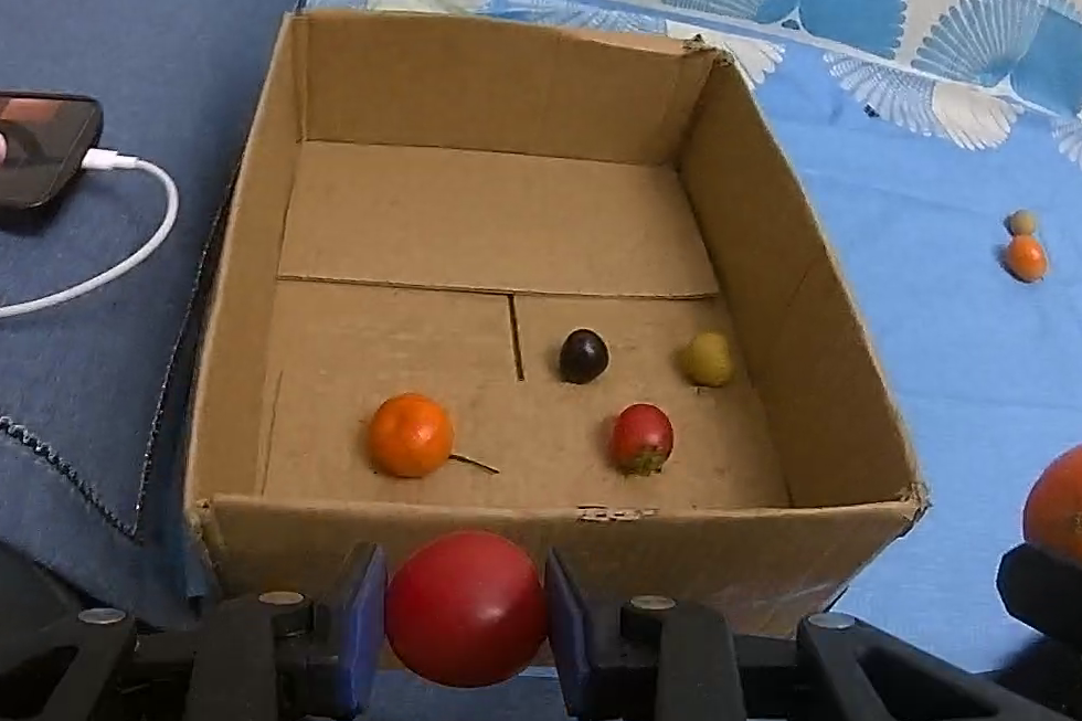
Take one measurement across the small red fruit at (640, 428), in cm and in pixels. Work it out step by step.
Real span ≈ 3.5 cm
Opposite edges: (640, 403), (640, 475)
Span in pixels = 475 − 403 = 72 px
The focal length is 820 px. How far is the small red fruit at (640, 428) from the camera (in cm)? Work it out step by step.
Depth = focal length × real span ÷ span in pixels = 820 × 3.5 ÷ 72 = 39.9 cm
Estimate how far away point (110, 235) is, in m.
0.31
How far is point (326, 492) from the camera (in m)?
0.37
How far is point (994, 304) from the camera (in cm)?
55.8
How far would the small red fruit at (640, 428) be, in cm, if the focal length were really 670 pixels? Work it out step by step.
Depth = focal length × real span ÷ span in pixels = 670 × 3.5 ÷ 72 = 32.6 cm
